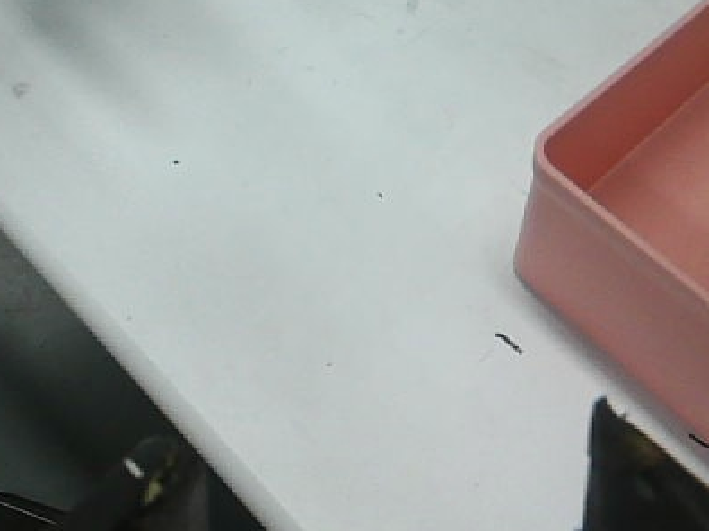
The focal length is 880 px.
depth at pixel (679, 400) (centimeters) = 40
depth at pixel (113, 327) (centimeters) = 42
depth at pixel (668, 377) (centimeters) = 39
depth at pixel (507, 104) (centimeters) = 49
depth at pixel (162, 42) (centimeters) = 50
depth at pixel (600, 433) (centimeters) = 11
